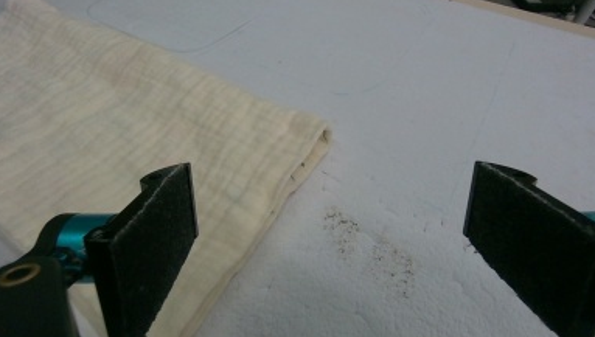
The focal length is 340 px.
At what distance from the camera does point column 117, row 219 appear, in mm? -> 70 mm.
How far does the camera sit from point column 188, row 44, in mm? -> 270 mm.
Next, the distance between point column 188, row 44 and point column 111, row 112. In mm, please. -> 90 mm.
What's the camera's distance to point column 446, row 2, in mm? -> 330 mm.
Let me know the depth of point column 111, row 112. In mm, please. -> 215 mm.
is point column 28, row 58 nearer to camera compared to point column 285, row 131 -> No.
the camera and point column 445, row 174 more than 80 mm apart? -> Yes.
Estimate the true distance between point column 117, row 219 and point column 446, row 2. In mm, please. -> 363 mm.
